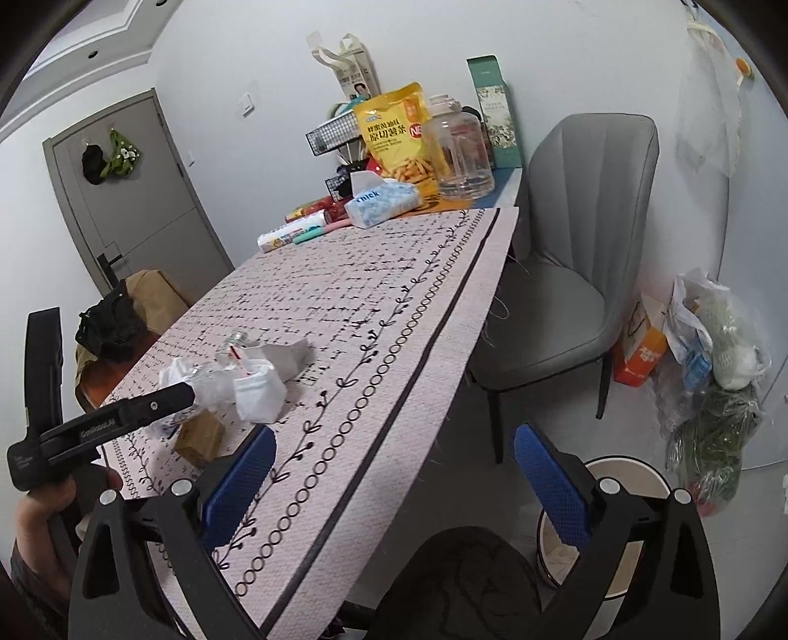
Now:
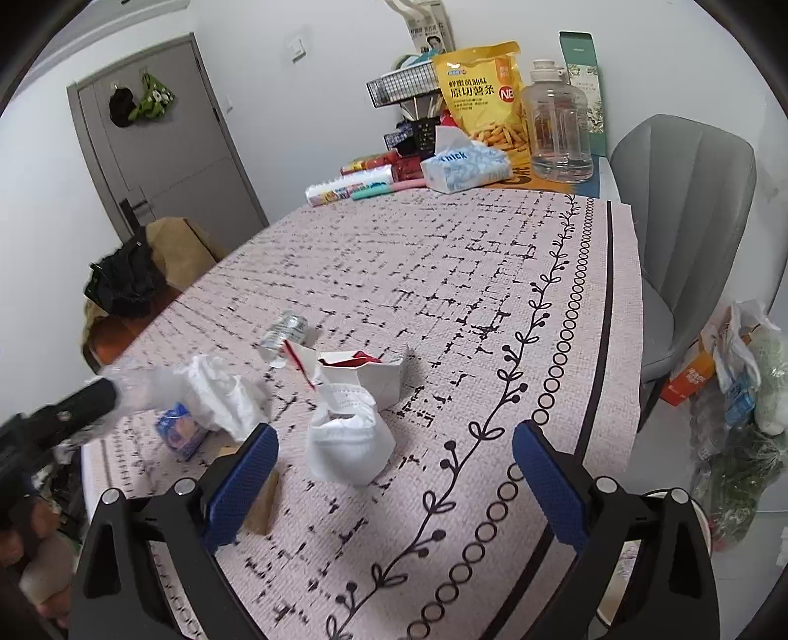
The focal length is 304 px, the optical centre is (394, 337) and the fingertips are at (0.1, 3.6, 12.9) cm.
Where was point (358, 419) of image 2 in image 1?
[259, 374]
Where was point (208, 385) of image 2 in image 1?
[181, 376]
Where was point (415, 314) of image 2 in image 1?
[319, 321]
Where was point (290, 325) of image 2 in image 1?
[235, 338]
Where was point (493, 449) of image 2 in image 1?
[349, 391]
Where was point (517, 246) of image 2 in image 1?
[402, 261]
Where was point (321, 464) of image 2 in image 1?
[243, 407]
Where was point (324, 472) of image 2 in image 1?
[244, 415]
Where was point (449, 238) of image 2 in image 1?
[355, 264]
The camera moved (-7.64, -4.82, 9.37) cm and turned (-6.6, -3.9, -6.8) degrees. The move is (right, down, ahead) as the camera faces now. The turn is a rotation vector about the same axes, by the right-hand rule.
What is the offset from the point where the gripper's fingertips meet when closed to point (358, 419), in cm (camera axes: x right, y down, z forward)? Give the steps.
Same point in image 1: (259, 374)
Lens distortion: small
Without the rotation = (259, 374) rotated by (6.6, 3.9, 6.8) degrees = (282, 324)
Disparity in y = 324 - 419 = -95 px
Pixels from centre = 324 - 337 = -13 px
Depth = (focal length × move down - pixels from centre × move ahead) / disparity = (304 × (-4.82) - (-13) × 9.37) / (-95) = (-1465.28 - (-121.81)) / (-95) = -1343.47 / (-95) = 14.1 cm
Right of the camera = (x - centre x) × depth / focal length = (358 - 394) × 14.1 / 304 = -1.7 cm
Down from the camera = (y - centre y) × depth / focal length = (419 - 337) × 14.1 / 304 = 3.8 cm
From the fingertips = (right, down, depth) - fingertips = (-1.7, 3.8, 14.1) - (0.1, 3.6, 12.9) = (-1.8, 0.2, 1.2) cm
Between the fingers? maybe
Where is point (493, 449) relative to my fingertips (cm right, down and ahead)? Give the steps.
Same point in image 1: (349, 391)
Lens distortion: too large to triangulate
Depth ≈ 14.9 cm
Right of the camera ≈ 5.3 cm
Down from the camera ≈ 6.0 cm
From the fingertips = (right, down, depth) - fingertips = (5.3, 6.0, 14.9) - (0.1, 3.6, 12.9) = (5.2, 2.4, 2.0) cm
Between the fingers? no
